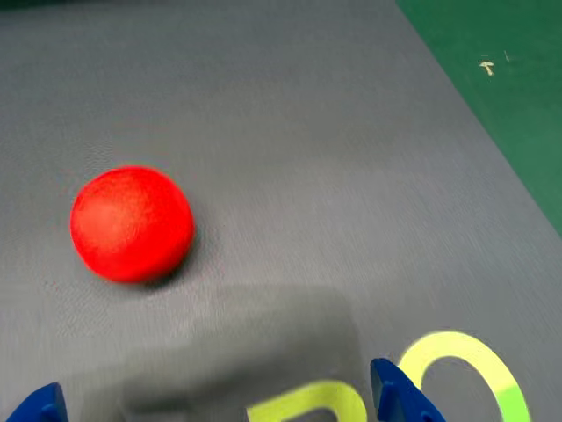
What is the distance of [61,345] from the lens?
8.9 cm

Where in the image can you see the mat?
(307, 131)

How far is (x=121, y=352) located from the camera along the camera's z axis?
3.53 inches
